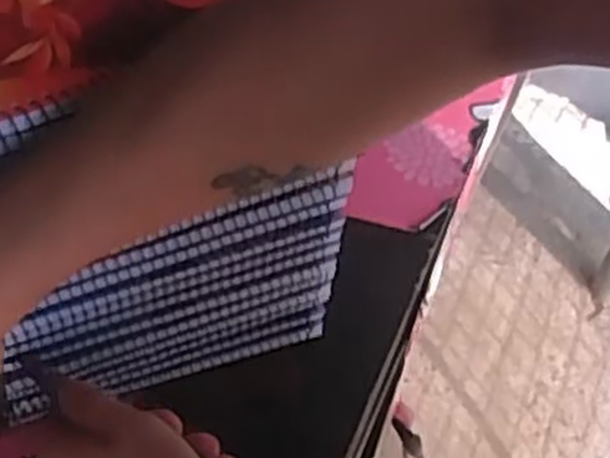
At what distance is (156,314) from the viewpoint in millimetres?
472

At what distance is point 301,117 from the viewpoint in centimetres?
29.2

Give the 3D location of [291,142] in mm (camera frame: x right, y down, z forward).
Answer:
(-5, -29, 298)

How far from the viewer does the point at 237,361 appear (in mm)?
536

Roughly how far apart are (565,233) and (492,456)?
566 millimetres

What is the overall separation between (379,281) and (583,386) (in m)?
1.155

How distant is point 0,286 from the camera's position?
0.307m

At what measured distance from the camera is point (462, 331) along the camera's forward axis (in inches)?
66.73

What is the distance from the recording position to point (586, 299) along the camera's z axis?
177.4cm

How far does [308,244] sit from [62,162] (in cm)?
20.9

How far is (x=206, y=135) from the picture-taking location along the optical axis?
29.0 cm

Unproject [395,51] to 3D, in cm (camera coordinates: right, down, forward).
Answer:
(2.8, -5.6, 28.6)

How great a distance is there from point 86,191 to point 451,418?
4.426ft

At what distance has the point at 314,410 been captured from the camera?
52.9 cm

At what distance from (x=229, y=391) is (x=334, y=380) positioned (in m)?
0.065

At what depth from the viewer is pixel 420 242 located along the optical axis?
62.0 centimetres

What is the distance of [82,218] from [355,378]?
288 millimetres

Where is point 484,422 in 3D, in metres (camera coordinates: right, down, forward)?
(0.304, 0.335, 1.572)
